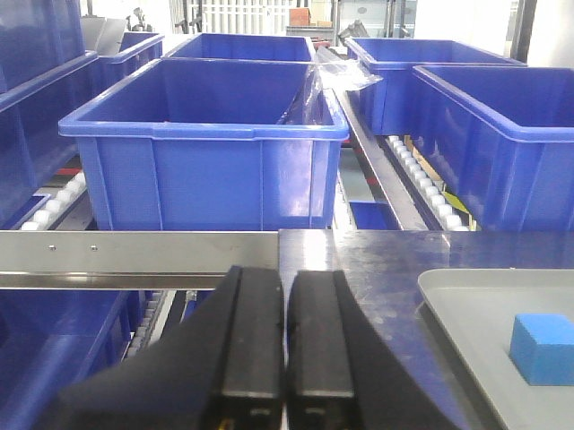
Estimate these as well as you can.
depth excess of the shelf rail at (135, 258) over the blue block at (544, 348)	0.31 m
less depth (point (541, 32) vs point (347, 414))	Point (347, 414)
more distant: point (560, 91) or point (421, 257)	Point (560, 91)
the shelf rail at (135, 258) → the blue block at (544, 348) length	0.48 m
